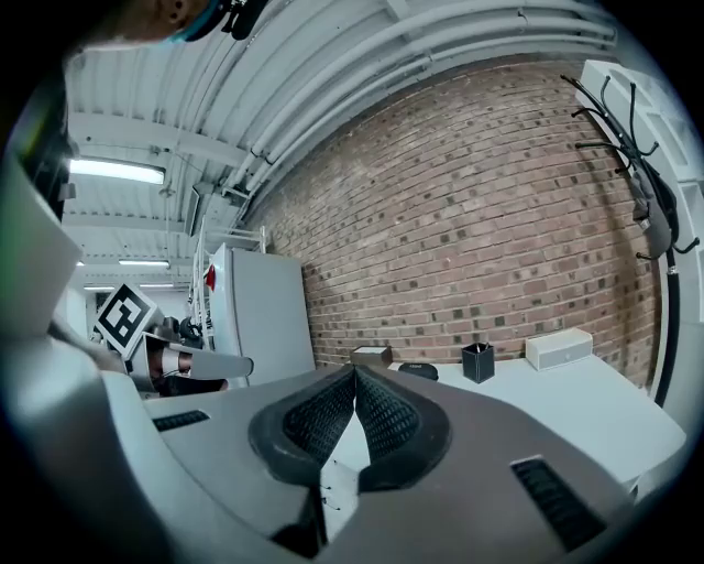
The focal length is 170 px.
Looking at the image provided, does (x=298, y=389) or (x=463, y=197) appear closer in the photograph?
(x=298, y=389)

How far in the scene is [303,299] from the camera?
1.162 m

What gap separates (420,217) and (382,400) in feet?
2.831

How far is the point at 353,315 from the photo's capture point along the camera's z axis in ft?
3.318

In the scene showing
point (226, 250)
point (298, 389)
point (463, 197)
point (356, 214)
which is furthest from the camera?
point (356, 214)

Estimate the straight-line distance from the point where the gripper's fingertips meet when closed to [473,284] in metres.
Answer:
0.759

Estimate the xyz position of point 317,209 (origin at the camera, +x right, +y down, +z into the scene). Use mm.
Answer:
(-287, -563, 1207)

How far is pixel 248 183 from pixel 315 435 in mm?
2152

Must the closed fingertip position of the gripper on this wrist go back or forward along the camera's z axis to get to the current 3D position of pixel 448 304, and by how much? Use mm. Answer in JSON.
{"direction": "forward", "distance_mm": 602}

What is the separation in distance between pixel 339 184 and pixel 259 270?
0.800 m

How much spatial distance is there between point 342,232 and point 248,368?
99.5 centimetres

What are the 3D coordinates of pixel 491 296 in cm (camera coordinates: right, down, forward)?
(59.0, 6.1, 60.1)

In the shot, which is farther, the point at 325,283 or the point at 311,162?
the point at 311,162

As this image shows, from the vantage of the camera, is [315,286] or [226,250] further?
[315,286]

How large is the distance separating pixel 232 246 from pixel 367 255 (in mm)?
1453

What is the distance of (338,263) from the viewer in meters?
1.084

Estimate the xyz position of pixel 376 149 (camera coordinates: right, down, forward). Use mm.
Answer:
(145, -874, 914)

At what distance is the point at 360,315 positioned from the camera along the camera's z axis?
38.67 inches

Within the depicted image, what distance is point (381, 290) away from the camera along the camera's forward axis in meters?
0.907

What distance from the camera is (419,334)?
781 millimetres

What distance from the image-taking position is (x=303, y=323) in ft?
3.658

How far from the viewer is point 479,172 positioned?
600mm

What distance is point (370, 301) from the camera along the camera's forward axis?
94.5 centimetres

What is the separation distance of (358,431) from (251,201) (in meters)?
2.632

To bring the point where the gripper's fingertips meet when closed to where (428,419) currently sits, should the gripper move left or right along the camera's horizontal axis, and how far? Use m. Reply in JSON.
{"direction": "right", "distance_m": 0.036}

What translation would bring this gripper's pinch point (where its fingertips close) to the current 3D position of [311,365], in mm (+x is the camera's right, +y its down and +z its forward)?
(-296, 532, 985)

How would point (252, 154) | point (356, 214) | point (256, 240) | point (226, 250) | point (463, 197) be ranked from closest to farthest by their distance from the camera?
1. point (463, 197)
2. point (226, 250)
3. point (356, 214)
4. point (252, 154)
5. point (256, 240)
